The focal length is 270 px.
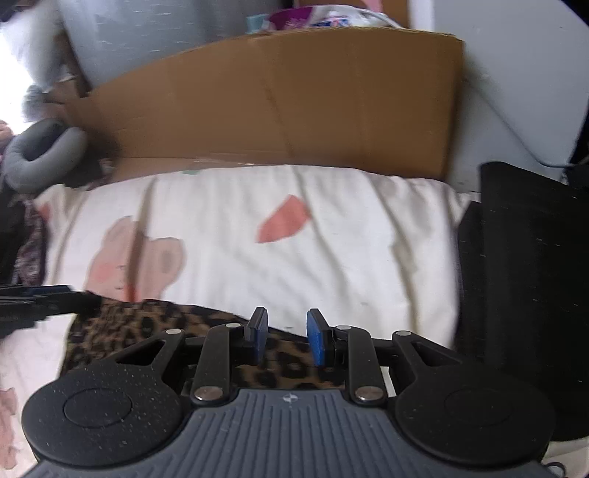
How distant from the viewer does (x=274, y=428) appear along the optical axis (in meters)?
0.05

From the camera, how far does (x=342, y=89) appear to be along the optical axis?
0.27 m

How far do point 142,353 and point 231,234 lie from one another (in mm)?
263

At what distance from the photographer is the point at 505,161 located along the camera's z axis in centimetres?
25.9

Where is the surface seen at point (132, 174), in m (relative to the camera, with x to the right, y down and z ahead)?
(-0.380, -0.183, 0.518)

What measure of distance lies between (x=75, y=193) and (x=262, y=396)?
65.9 centimetres

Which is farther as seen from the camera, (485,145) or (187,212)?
(187,212)

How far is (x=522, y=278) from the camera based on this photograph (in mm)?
187

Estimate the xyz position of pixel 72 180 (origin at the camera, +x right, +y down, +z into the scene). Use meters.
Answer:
(-0.549, -0.181, 0.471)

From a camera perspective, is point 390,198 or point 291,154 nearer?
point 390,198

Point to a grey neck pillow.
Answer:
(41, 154)

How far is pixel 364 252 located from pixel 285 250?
0.09 m

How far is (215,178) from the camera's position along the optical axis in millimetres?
403

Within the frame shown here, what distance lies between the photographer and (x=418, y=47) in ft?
0.62

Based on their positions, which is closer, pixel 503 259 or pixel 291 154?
pixel 503 259

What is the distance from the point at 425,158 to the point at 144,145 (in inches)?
22.01

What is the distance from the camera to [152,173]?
1.625 ft

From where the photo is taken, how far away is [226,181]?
1.287 feet
